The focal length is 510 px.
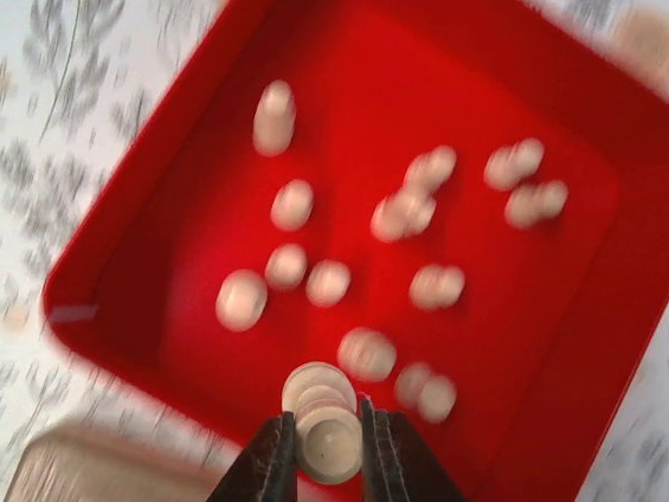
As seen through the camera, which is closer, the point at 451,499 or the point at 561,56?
the point at 451,499

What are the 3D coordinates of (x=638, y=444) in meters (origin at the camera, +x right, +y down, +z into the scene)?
(0.143, 0.091, 0.236)

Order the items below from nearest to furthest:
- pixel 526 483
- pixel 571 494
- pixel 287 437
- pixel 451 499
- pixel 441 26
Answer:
1. pixel 451 499
2. pixel 287 437
3. pixel 571 494
4. pixel 526 483
5. pixel 441 26

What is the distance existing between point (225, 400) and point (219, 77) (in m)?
0.130

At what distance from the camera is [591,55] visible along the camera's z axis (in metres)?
0.187

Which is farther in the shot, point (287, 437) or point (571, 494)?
point (571, 494)

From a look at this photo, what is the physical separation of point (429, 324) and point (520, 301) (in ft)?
0.145

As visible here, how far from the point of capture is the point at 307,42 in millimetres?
224

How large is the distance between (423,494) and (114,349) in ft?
0.550

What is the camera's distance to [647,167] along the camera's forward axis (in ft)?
0.721

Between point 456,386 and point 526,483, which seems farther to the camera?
point 456,386

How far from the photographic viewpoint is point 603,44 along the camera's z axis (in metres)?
0.253

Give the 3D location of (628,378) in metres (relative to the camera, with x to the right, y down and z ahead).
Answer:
(0.101, 0.044, 0.174)

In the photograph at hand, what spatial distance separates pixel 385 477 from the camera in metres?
0.069

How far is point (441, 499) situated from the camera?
0.201ft

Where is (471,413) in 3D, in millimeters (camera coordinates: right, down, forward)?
(60, 71, 221)

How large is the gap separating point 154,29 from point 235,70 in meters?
0.040

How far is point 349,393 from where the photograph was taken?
0.110 m

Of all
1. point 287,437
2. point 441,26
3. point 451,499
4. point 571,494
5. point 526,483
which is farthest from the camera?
point 441,26

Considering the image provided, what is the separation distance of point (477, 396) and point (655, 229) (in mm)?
100

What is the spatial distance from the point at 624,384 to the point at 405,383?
8.0 centimetres

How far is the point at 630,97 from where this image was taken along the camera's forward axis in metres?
0.196

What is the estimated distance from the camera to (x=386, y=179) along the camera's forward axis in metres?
0.224
